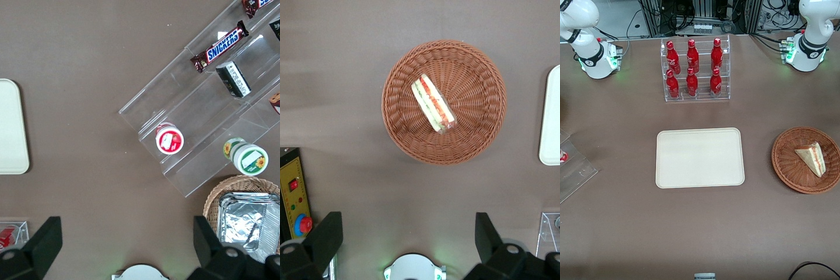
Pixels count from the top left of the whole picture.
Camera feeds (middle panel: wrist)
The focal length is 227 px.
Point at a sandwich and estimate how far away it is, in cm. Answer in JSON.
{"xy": [433, 103], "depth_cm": 49.4}
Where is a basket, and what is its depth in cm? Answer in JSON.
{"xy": [396, 116], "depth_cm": 56.9}
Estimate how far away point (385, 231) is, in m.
0.699
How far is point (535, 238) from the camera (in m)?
0.701
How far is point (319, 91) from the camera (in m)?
0.578
